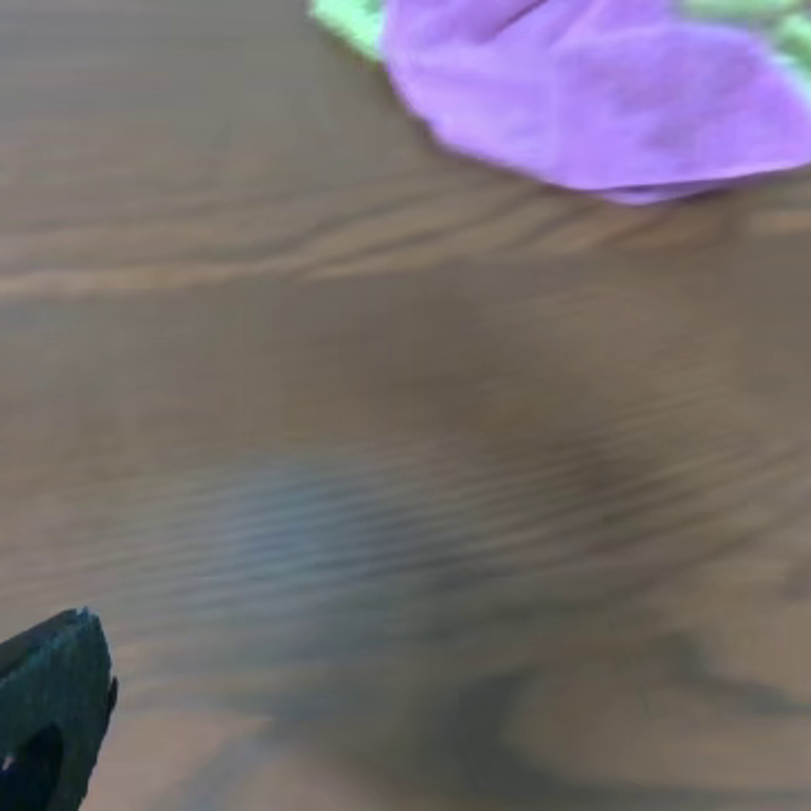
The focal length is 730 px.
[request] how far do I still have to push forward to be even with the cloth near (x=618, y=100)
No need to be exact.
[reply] ~31 cm.
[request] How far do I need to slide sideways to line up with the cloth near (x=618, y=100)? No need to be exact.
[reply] 8 cm to the right.
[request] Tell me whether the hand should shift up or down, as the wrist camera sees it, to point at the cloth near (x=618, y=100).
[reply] Up.
